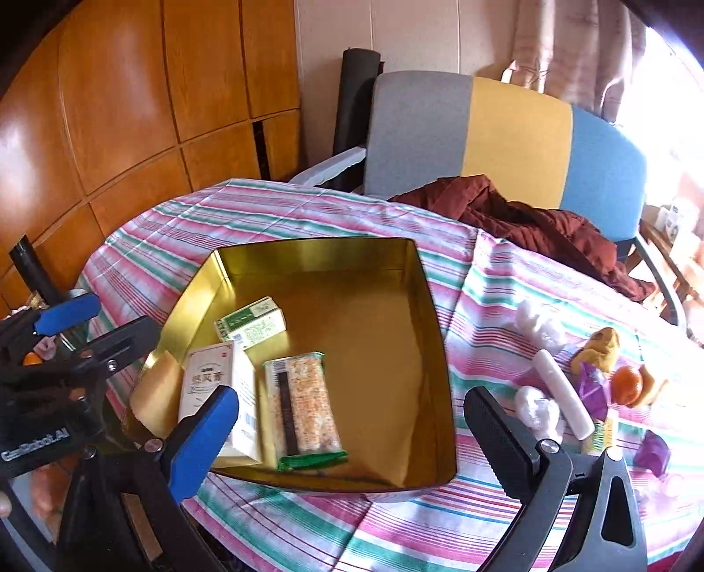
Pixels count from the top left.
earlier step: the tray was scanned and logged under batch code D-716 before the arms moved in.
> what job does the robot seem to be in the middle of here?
it looks like it's sorting or packing items between the table and the gold tray.
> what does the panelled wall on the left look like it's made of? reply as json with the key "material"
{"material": "wood"}
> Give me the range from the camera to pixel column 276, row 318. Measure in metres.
About 0.284 meters.
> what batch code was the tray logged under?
the tray was logged under batch code D-716.
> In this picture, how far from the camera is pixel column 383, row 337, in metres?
Looks like 0.285 meters.
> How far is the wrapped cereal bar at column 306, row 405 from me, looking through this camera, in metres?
I'd estimate 0.205 meters.
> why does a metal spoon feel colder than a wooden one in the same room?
metal conducts heat away from your hand faster than wood does.
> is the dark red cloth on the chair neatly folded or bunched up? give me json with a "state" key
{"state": "bunched up"}
